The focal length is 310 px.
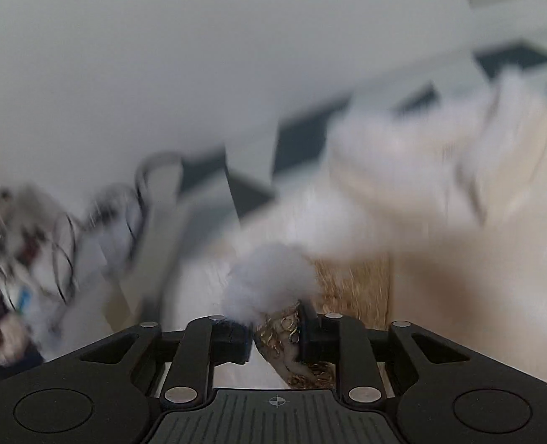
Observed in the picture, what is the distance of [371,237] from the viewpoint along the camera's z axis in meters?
0.21

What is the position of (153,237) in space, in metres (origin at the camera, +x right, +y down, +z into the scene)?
(-0.173, 0.022, 0.433)

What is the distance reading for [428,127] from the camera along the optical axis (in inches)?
8.49

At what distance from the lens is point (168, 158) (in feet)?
1.64

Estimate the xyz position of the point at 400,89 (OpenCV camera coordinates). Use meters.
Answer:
(0.139, -0.146, 0.304)

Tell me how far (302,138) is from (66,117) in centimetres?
41.5

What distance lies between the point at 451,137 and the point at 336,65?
192 mm

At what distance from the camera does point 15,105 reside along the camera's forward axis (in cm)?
41.8

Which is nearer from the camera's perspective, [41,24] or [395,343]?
[395,343]

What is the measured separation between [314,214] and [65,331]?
43.4 centimetres

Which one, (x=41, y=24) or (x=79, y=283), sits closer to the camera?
(x=41, y=24)

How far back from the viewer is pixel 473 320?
0.454 feet

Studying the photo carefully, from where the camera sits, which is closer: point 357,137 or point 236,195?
point 357,137

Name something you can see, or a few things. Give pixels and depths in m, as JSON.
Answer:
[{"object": "cream garment", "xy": [477, 272], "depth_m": 0.151}]

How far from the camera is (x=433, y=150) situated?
0.20m

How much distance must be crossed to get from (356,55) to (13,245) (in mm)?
806

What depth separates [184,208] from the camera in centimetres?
42.2

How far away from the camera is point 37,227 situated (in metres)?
0.59
